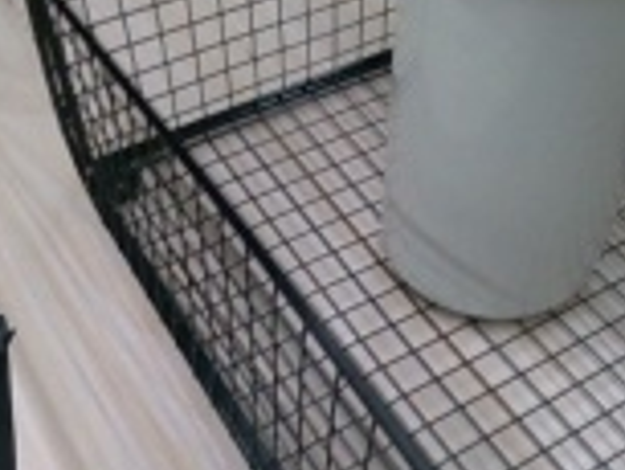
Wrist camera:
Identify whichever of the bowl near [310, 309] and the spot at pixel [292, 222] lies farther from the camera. No bowl in view.
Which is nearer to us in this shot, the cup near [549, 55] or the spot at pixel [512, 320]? The cup near [549, 55].
